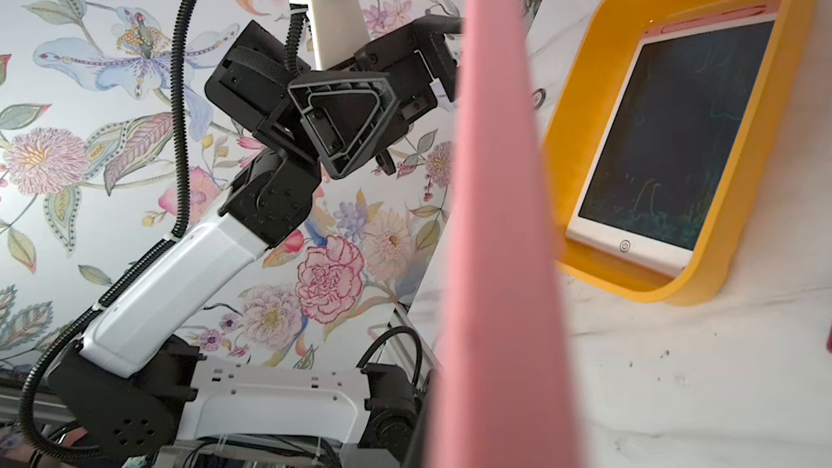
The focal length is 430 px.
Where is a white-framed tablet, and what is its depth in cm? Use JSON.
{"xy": [681, 104], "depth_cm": 48.7}
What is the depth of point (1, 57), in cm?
59.9
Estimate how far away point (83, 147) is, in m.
0.65
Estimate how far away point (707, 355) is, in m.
0.37
